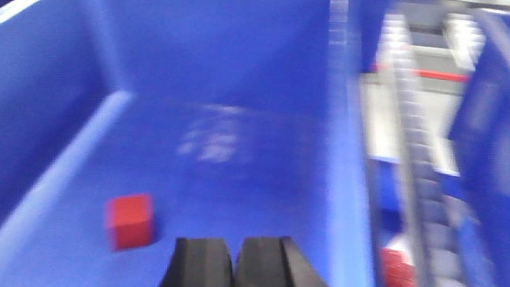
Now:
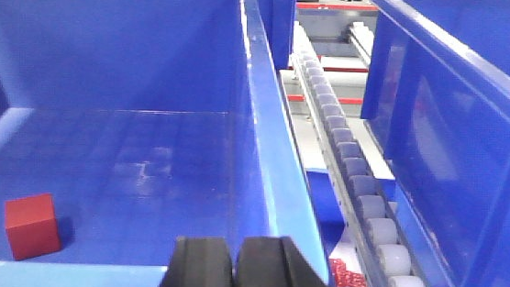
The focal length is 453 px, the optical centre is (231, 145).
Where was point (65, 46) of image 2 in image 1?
[166, 43]
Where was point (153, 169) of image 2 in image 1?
[236, 171]
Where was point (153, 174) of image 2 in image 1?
[235, 177]
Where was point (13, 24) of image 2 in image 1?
[122, 20]
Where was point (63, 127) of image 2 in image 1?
[158, 118]
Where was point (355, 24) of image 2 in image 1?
[456, 15]
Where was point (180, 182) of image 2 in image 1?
[258, 188]
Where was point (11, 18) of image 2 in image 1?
[121, 15]
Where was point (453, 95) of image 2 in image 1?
out of view
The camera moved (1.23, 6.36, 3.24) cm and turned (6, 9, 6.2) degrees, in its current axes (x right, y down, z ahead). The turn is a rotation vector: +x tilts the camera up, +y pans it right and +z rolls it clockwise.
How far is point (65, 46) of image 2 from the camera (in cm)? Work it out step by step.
Match in image 1: (166, 43)
Lens distortion: small
With the camera's turn undone = (166, 43) rotated by (-6, -9, -6.2) degrees = (85, 101)
Disparity in y = 101 - 46 = 55 px
Pixels from centre = 101 - 145 = -44 px
Depth = (focal length * move down - pixels from centre * move ahead) / disparity = (453 * 6.36 - (-44) * 3.24) / 55 = (2881.08 - (-142.56)) / 55 = 3023.64 / 55 = 55.0 cm
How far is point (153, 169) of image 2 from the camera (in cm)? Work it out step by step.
Match in image 1: (236, 171)
Lens distortion: small
With the camera's turn undone = (236, 171) rotated by (-6, -9, -6.2) degrees = (170, 223)
Disparity in y = 223 - 169 = 54 px
Pixels from centre = 223 - 145 = 78 px
Depth = (focal length * move down - pixels from centre * move ahead) / disparity = (453 * 6.36 - 78 * 3.24) / 54 = (2881.08 - 252.72) / 54 = 2628.36 / 54 = 48.7 cm
